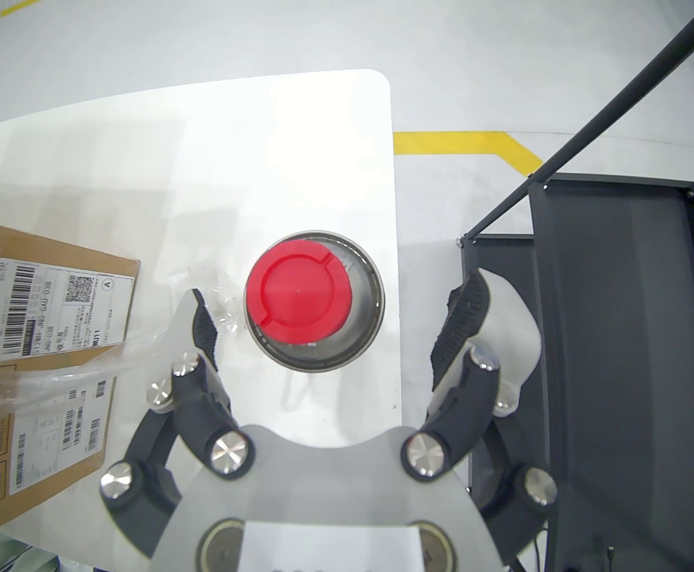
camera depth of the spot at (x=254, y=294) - 7.8 cm
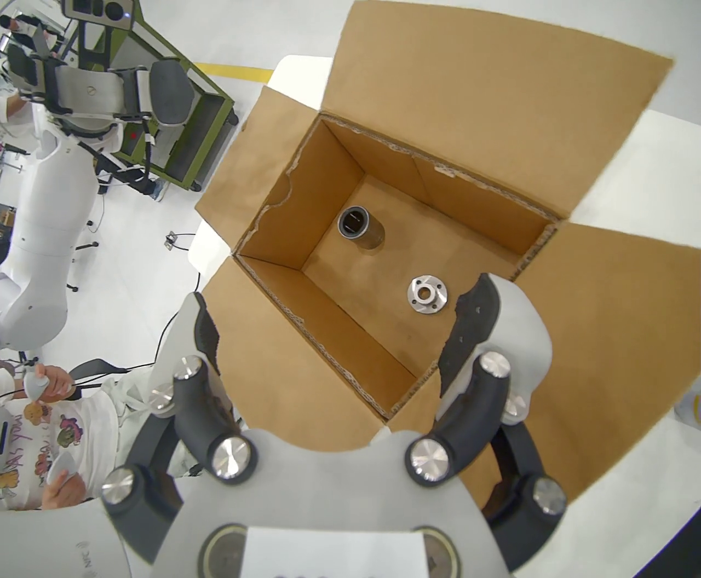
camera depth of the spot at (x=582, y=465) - 11.7 cm
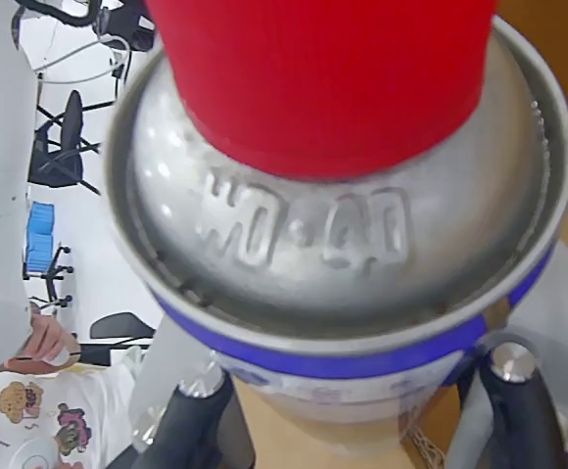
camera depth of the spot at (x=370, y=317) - 6.5 cm
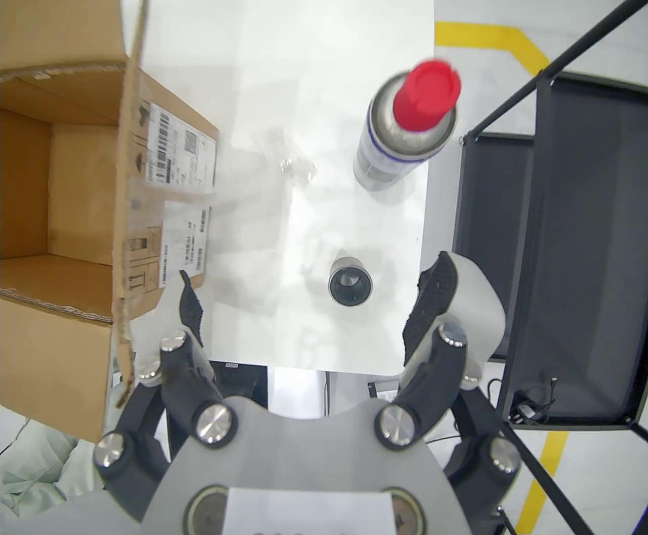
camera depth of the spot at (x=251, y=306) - 37.5 cm
